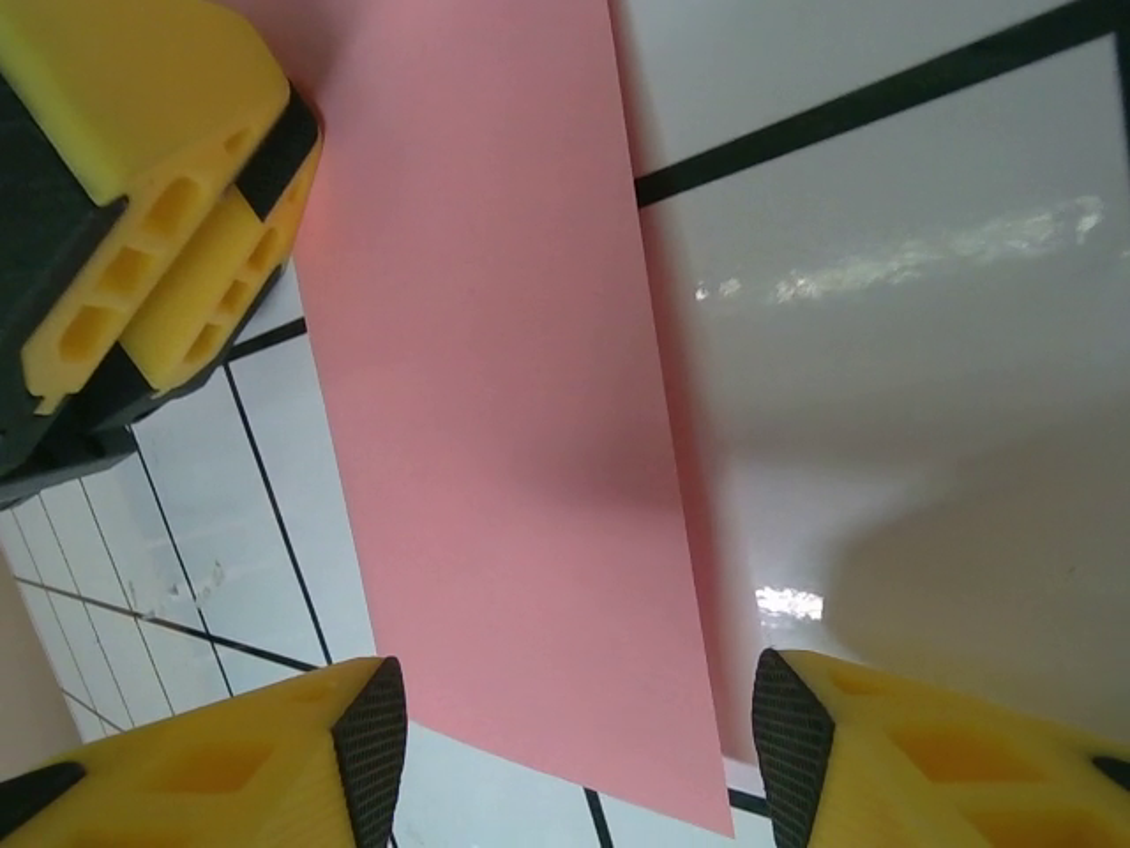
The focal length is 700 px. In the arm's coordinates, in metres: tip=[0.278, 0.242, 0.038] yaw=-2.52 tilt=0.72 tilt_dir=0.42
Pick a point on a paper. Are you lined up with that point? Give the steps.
Paper: pixel (495, 387)
Going straight down, the gripper lands at: (689, 599)
Gap right in the image ≈ -0.041 m
Gap up in the image ≈ 0.029 m
Image right, in the arm's axes = (cos(yaw), sin(yaw)) = (cos(-2.52), sin(-2.52)) = (-0.813, -0.582)
Image up, in the arm's axes = (-sin(yaw), cos(yaw)) = (0.582, -0.813)
Move = gap right * image right + gap up * image up = -0.041 * (-0.813, -0.582) + 0.029 * (0.582, -0.813) = (0.050, 0.000) m
Goal = tip + move = (0.278, 0.242) + (0.050, 0.000) = (0.328, 0.242) m
Distance to move = sqrt(0.050^2 + 0.000^2) = 0.050 m
Lined up (within 0.02 m)? 0.050 >= 0.02, so no
